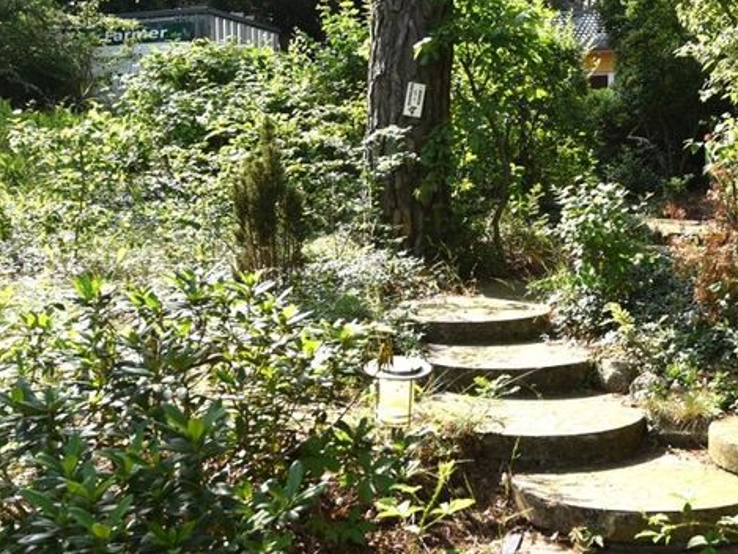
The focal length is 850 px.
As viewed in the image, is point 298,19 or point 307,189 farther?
point 298,19

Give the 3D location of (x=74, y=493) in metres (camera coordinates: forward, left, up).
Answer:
(2.07, 0.66, -0.50)

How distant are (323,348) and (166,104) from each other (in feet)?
19.2

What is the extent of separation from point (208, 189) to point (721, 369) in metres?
3.66

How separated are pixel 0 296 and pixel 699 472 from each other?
116 inches

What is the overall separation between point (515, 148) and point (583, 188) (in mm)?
1527

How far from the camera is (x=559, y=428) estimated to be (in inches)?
142

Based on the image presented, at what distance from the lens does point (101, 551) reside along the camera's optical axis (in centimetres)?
207

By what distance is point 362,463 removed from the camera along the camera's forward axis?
2611 millimetres

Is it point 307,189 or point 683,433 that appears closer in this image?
point 683,433

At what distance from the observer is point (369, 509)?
3.01 m

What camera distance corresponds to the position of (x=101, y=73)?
13.4m

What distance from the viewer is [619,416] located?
3767 mm

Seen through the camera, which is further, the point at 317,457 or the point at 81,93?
the point at 81,93

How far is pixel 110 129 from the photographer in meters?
7.30

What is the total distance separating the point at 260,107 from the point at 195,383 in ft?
16.1

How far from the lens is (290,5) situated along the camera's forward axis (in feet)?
58.2

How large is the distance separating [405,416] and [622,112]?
11.7 m

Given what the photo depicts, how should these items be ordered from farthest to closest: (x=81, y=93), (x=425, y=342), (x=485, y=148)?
(x=81, y=93) > (x=485, y=148) > (x=425, y=342)

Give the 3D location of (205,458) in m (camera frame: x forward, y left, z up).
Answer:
(2.23, 0.40, -0.46)

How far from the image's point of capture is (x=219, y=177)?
619 centimetres

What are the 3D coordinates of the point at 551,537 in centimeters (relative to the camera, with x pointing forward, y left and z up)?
(319, -70, -100)

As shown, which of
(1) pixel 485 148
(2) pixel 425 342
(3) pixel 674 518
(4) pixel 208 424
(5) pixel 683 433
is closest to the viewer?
(4) pixel 208 424
